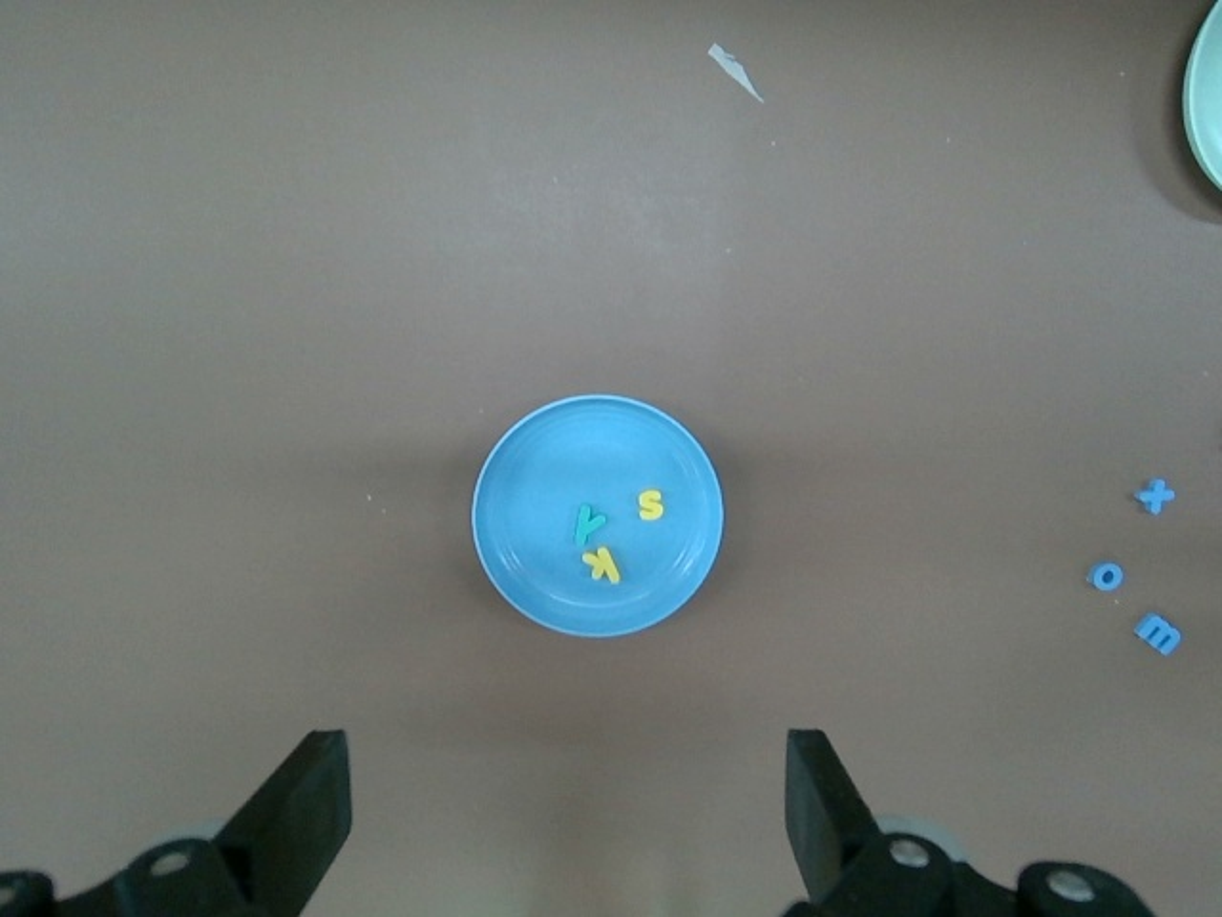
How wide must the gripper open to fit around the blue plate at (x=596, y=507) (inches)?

7.7 in.

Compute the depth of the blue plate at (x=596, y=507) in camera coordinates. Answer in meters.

0.602 m.

